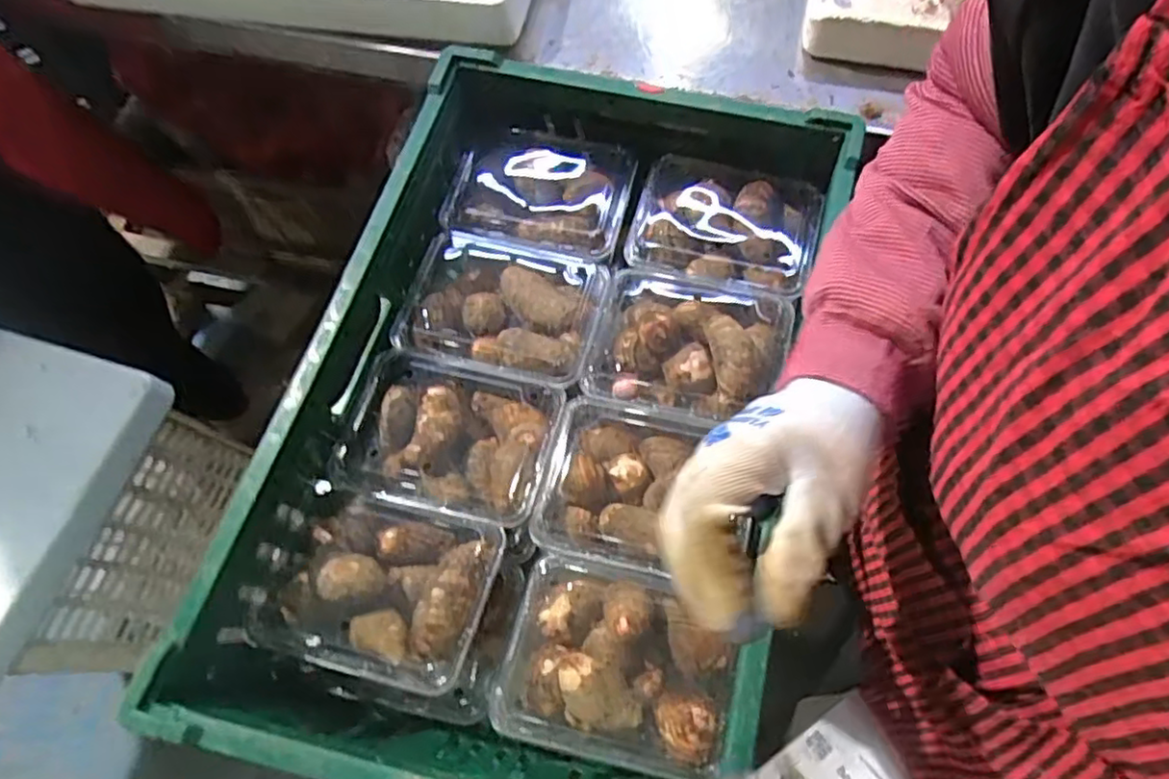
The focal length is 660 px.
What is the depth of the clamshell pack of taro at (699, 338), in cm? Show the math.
Opposite edges: (599, 325), (780, 369)
True size: about 16.8 cm
Apparent size = sqrt((780 - 599)^2 + (369 - 325)^2) = 186 px
Depth = focal length * true size / apparent size = 660 * 16.8 / 186 = 59.6 cm
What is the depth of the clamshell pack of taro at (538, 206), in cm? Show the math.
Opposite edges: (457, 175), (626, 209)
True size: about 17.2 cm
Apparent size = sqrt((626 - 457)^2 + (209 - 175)^2) = 172 px
Depth = focal length * true size / apparent size = 660 * 17.2 / 172 = 66.0 cm
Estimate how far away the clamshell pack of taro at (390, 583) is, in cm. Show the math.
Opposite edges: (263, 544), (486, 603)
True size: about 18.4 cm
Apparent size = sqrt((486 - 263)^2 + (603 - 544)^2) = 231 px
Depth = focal length * true size / apparent size = 660 * 18.4 / 231 = 52.6 cm
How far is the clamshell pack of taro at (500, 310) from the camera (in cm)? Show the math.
Opposite edges: (412, 288), (593, 331)
True size: about 17.7 cm
Apparent size = sqrt((593 - 412)^2 + (331 - 288)^2) = 186 px
Depth = focal length * true size / apparent size = 660 * 17.7 / 186 = 62.8 cm
